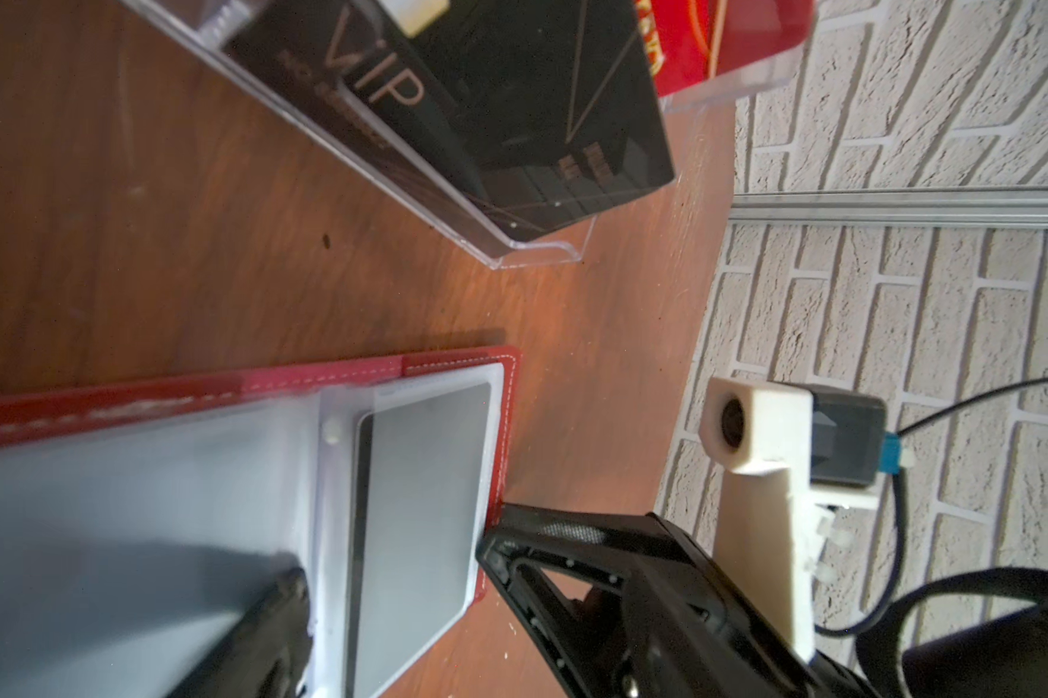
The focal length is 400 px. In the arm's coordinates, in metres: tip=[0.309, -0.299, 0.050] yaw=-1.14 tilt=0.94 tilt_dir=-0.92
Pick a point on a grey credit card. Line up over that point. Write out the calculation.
Grey credit card: pixel (420, 509)
Going straight down, the gripper lands at: (373, 530)
Error right in the image ≈ 0.018 m
Error up in the image ≈ -0.004 m
Image right, in the arm's axes = (cos(yaw), sin(yaw)) = (cos(-1.14), sin(-1.14)) = (0.418, -0.909)
Image up, in the arm's axes = (-sin(yaw), cos(yaw)) = (0.909, 0.418)
Move = error right × image right + error up × image up = 0.018 × (0.418, -0.909) + (-0.004) × (0.909, 0.418) = (0.004, -0.018) m
New position = tip + move = (0.309, -0.299) + (0.004, -0.018) = (0.313, -0.317) m
Length of the move = √(0.004² + (-0.018)²) = 0.018 m
Lined up before the move (within 0.02 m)? 0.018 < 0.02, so yes
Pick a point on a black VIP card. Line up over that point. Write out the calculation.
Black VIP card: pixel (465, 108)
Going straight down, the gripper lands at: (373, 530)
Error right in the image ≈ 0.007 m
Error up in the image ≈ 0.096 m
Image right, in the arm's axes = (cos(yaw), sin(yaw)) = (cos(-1.14), sin(-1.14)) = (0.418, -0.909)
Image up, in the arm's axes = (-sin(yaw), cos(yaw)) = (0.909, 0.418)
Move = error right × image right + error up × image up = 0.007 × (0.418, -0.909) + 0.096 × (0.909, 0.418) = (0.090, 0.034) m
New position = tip + move = (0.309, -0.299) + (0.090, 0.034) = (0.399, -0.265) m
Length of the move = √(0.090² + 0.034²) = 0.096 m
Lined up before the move (within 0.02 m)? 0.096 ≥ 0.02, so no
